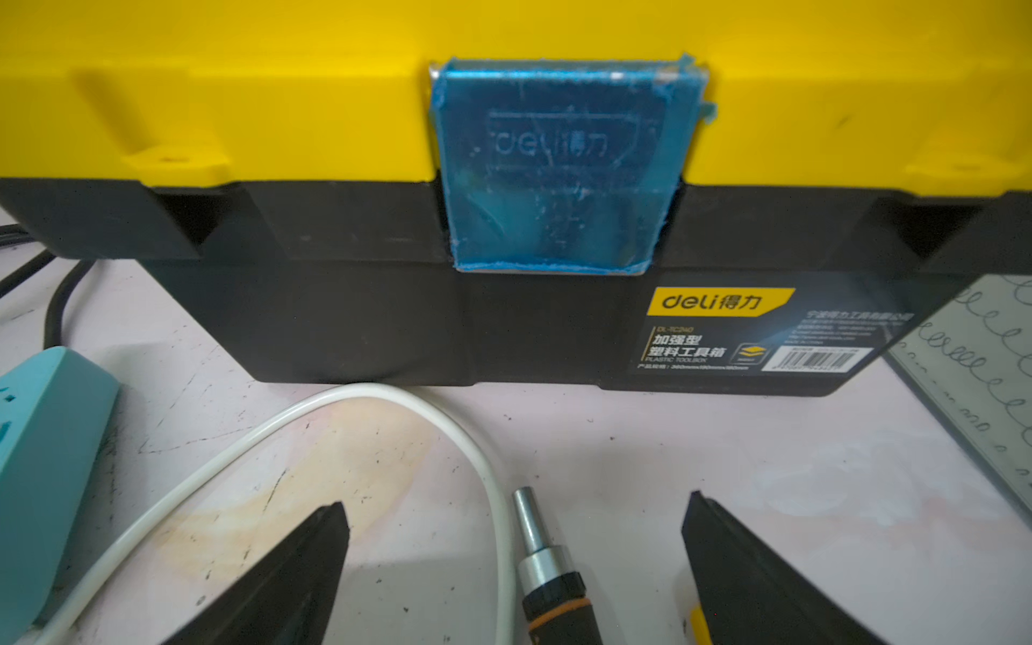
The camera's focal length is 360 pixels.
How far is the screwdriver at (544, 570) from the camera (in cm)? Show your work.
True size ≈ 2.2 cm
Endpoints: (519, 578), (572, 563)
Apparent size = sqrt((572 - 519)^2 + (578 - 563)^2) = 55 px
Depth = focal length * true size / apparent size = 360 * 2.2 / 55 = 14.4 cm
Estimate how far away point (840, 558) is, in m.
0.164
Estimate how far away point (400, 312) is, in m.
0.158
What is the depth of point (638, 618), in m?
0.140
